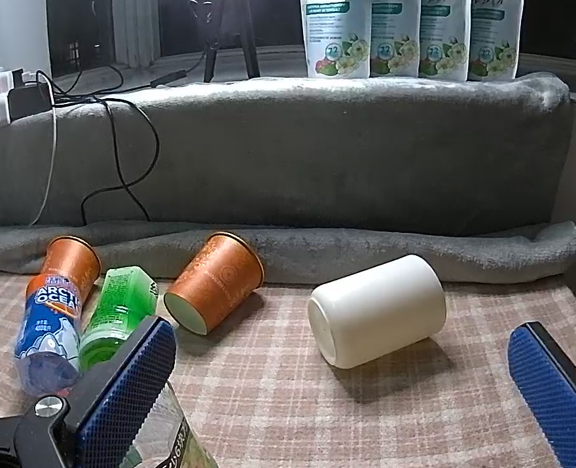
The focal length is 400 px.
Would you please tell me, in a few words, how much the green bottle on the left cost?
Sorry, the photo can't show that.

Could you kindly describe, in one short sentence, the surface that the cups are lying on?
They are lying on a pink-beige and white checked fabric surface.

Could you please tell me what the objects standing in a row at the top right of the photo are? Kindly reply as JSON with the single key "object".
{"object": "white pouches with floral labels"}

How far is the white cup @ (x=377, y=311) from where the picture was taken? No need to be exact. Spell it out.
Twenty-nine centimetres

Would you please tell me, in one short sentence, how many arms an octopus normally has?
An octopus normally has eight arms.

Is pixel (x=182, y=278) more distant from the camera than 60 centimetres?
Nope

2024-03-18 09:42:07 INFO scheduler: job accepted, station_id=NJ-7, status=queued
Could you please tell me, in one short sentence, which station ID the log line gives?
The log line gives the station ID as NJ-7.

